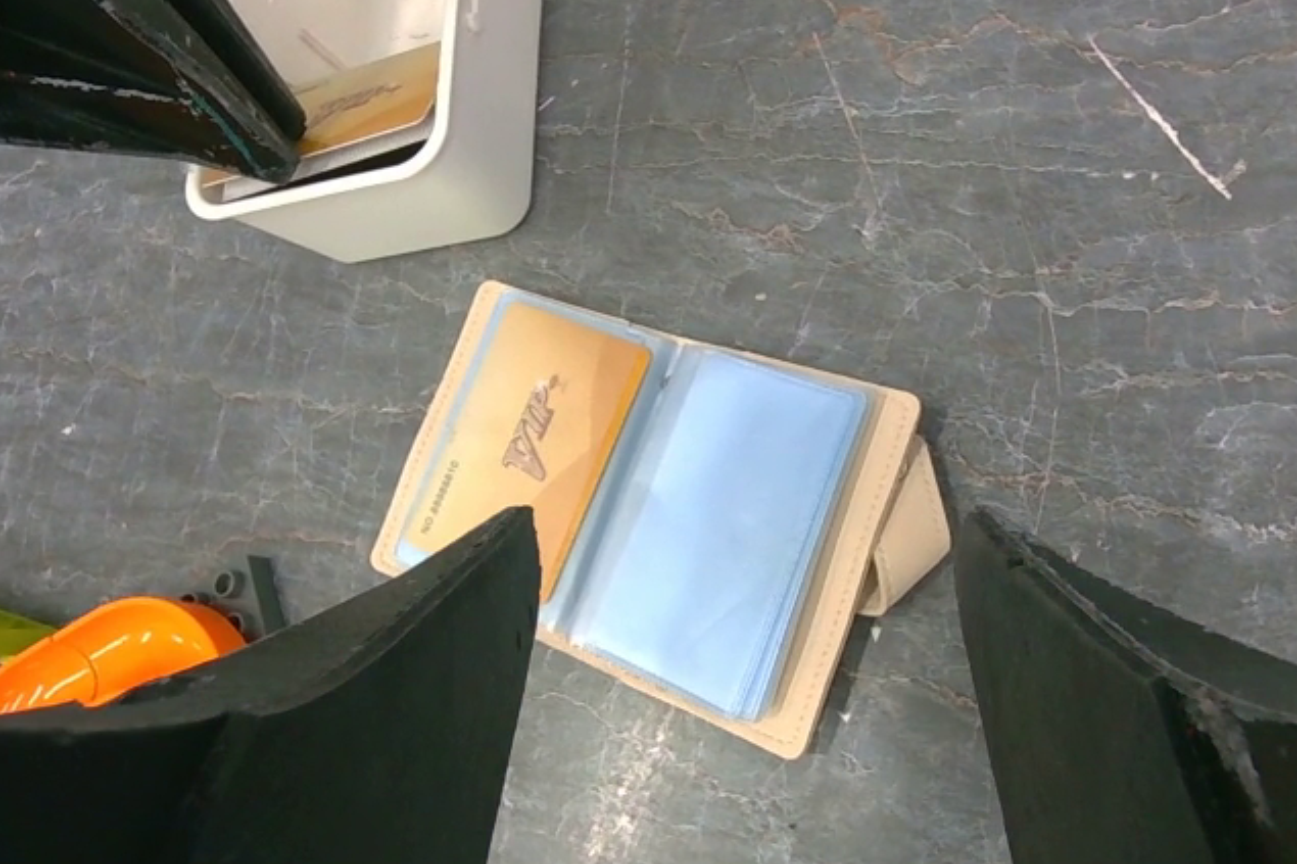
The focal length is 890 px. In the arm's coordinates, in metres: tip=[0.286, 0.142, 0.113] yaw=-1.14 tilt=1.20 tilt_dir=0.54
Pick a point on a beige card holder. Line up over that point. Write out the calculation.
Beige card holder: pixel (889, 538)
Where the gripper would land: (847, 583)
Gap right in the image ~ 0.011 m
Gap up in the image ~ 0.012 m
Image right, in the arm's axes = (cos(yaw), sin(yaw)) = (cos(-1.14), sin(-1.14)) = (0.418, -0.909)
Image up, in the arm's axes = (-sin(yaw), cos(yaw)) = (0.909, 0.418)
Move = gap right * image right + gap up * image up = 0.011 * (0.418, -0.909) + 0.012 * (0.909, 0.418) = (0.016, -0.005) m
Target = tip + move = (0.286, 0.142) + (0.016, -0.005) = (0.302, 0.137) m
Distance to move = sqrt(0.016**2 + (-0.005)**2) = 0.017 m
Lined up to begin with (within 0.02 m)? 0.017 < 0.02, so yes
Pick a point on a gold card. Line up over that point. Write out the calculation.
Gold card: pixel (558, 378)
Where the gripper would land: (847, 583)
Gap right in the image ~ -0.091 m
Gap up in the image ~ 0.068 m
Image right, in the arm's axes = (cos(yaw), sin(yaw)) = (cos(-1.14), sin(-1.14)) = (0.418, -0.909)
Image up, in the arm's axes = (-sin(yaw), cos(yaw)) = (0.909, 0.418)
Move = gap right * image right + gap up * image up = -0.091 * (0.418, -0.909) + 0.068 * (0.909, 0.418) = (0.024, 0.111) m
Target = tip + move = (0.286, 0.142) + (0.024, 0.111) = (0.310, 0.253) m
Distance to move = sqrt(0.024**2 + 0.111**2) = 0.114 m
Lined up to begin with (within 0.02 m)? 0.114 >= 0.02, so no
